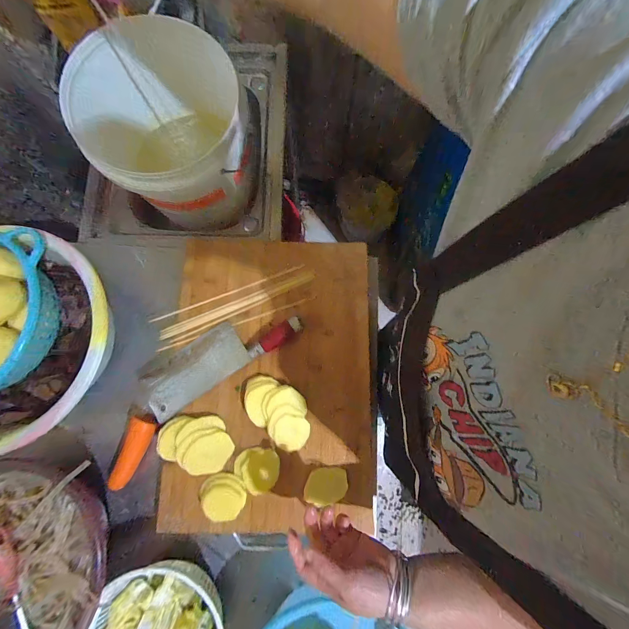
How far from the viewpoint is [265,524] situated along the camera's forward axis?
475mm

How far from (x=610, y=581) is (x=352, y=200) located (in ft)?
3.849

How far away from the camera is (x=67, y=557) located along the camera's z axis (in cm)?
40.5

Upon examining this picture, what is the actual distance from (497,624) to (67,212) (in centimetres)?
121.2

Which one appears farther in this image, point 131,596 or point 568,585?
point 131,596

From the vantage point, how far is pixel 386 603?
0.308 meters

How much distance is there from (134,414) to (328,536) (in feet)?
1.354

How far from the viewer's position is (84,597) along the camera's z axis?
0.400 m

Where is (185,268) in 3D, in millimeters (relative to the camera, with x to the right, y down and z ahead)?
(-248, -89, 547)

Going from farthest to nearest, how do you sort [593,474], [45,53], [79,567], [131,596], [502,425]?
[45,53] > [131,596] > [79,567] > [502,425] > [593,474]

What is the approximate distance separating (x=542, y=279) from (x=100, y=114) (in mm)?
828

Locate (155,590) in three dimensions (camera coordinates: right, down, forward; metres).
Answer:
(-0.253, 0.439, 0.453)

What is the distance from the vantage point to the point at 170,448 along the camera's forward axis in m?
0.474

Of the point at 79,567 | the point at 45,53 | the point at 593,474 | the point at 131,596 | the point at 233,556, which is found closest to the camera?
the point at 593,474

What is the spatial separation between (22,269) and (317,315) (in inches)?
18.69

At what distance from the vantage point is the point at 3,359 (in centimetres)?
40.3

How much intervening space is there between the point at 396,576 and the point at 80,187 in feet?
3.779

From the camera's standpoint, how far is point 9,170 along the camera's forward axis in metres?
0.712

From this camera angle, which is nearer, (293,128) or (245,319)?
(245,319)

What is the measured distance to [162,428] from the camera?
49.7cm

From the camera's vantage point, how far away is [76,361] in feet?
1.602

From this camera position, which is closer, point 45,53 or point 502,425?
point 502,425

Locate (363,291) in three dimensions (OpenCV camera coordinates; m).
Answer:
(0.094, -0.045, 0.544)
